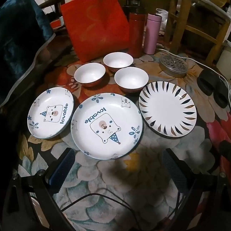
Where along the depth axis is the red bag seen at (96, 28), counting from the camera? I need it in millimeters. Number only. 317
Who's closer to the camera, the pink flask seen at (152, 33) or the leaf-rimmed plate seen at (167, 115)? leaf-rimmed plate
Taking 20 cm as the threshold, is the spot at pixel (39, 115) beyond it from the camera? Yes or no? Yes
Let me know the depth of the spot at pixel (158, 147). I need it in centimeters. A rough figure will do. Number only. 27
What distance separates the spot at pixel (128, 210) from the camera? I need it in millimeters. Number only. 194
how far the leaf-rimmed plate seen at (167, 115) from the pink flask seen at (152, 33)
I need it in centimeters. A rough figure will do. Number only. 37
